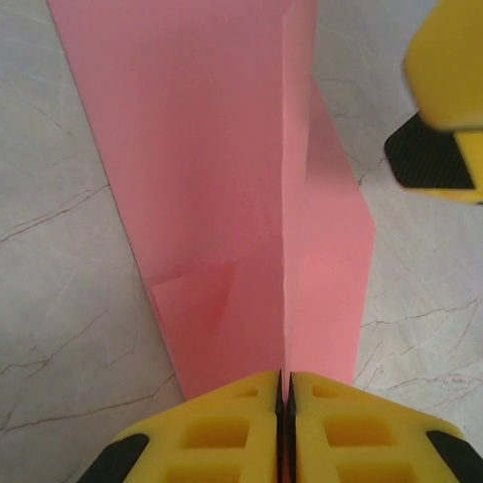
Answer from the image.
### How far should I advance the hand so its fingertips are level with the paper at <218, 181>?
~0.056 m

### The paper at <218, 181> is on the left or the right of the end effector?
left

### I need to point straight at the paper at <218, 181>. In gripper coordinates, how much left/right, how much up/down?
left by 0.021 m / up by 0.034 m

